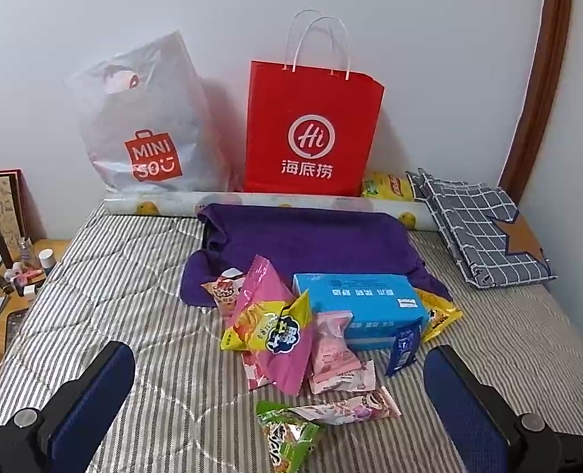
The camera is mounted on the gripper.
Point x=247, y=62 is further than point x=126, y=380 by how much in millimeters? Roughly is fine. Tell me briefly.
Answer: 532 mm, approximately.
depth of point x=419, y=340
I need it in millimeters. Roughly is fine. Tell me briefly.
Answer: The depth is 376 mm.
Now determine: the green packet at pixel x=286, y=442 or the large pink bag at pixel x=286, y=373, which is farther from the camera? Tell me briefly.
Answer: The large pink bag is deeper.
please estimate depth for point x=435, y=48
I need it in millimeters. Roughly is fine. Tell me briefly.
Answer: Maybe 633 mm.
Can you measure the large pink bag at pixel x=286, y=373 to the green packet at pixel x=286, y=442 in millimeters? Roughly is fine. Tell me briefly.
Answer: Somewhere around 76 mm.
